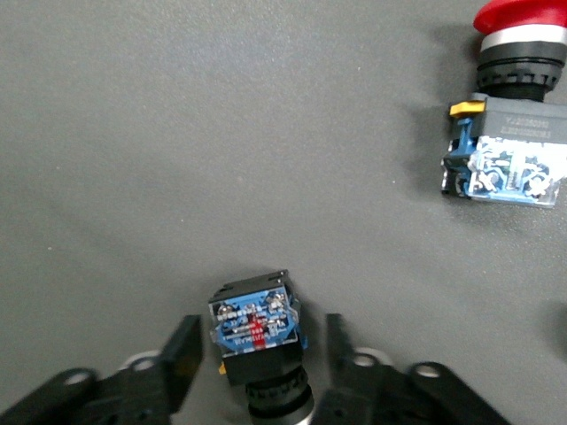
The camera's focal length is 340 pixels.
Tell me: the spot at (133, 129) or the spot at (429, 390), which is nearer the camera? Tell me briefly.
Closer: the spot at (429, 390)
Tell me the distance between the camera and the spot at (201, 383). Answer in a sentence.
It's about 6.8in away.
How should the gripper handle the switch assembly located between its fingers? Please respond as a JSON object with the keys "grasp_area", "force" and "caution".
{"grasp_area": "opposite sides of the solid black housing", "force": "gentle but firm", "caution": "avoid pressing on the clear cover and the exposed contacts"}
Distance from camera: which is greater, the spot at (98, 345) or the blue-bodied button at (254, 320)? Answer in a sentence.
The spot at (98, 345), it's more distant.
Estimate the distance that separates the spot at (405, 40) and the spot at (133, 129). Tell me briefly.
Just about 5.2in.
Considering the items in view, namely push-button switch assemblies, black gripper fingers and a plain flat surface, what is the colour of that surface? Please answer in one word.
Grey
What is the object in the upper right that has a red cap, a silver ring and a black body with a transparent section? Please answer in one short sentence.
It is a push-button switch resembling an emergency stop button.
